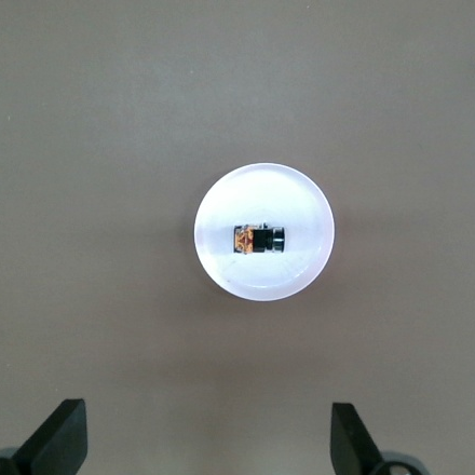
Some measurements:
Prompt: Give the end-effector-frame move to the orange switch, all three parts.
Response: right 0.040 m, up 0.043 m, forward 0.388 m

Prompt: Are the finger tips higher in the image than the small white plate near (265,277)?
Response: no

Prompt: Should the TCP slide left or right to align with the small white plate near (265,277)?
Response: right

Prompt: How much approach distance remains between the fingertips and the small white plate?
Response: approx. 0.423 m

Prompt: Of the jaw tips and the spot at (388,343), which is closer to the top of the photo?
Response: the spot at (388,343)

